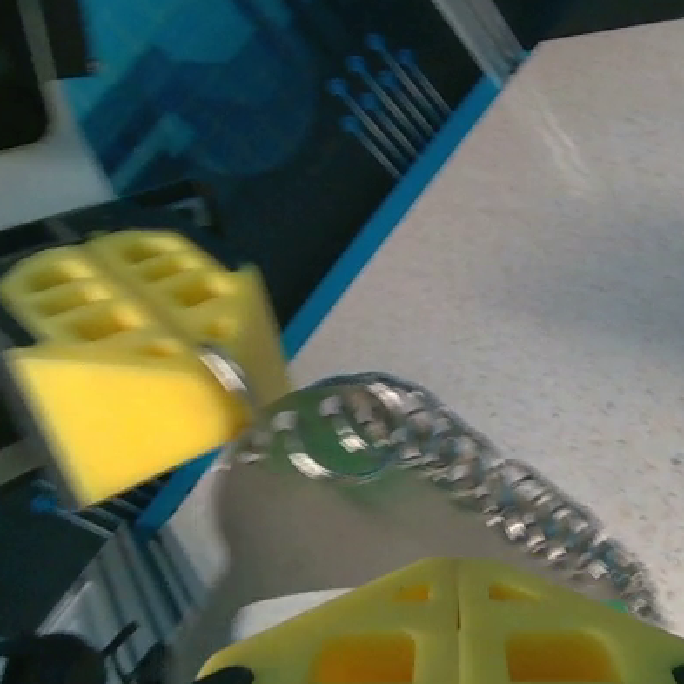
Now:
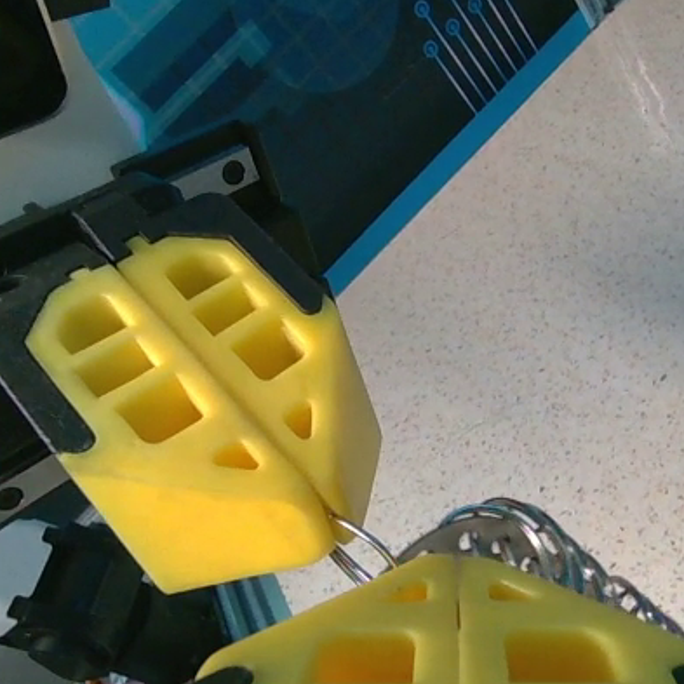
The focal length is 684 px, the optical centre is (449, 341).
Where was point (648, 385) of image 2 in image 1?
[597, 414]
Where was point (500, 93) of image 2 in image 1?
[421, 156]
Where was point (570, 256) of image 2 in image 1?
[507, 302]
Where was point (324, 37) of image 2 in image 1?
[245, 121]
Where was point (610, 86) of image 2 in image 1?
[524, 140]
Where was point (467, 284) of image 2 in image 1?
[411, 341]
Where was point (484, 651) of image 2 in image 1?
on the gripper
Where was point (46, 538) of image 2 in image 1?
out of view
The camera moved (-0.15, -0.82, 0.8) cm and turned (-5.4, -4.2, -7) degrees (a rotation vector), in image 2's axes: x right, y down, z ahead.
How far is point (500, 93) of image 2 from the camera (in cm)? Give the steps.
Match in image 1: (421, 156)
Lens distortion: small
Corrected for the turn = (421, 156) rotated by (5.4, 4.2, 7) degrees = (498, 86)
Disparity in y = 86 - 93 = -7 px, too small to triangulate
Depth ~ 82.9 cm
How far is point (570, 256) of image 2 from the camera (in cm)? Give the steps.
Match in image 1: (507, 302)
Lens distortion: small
Corrected for the turn = (507, 302) rotated by (5.4, 4.2, 7) degrees = (567, 247)
Disparity in y = 247 - 256 = -9 px, too small to triangulate
Depth ~ 55.9 cm
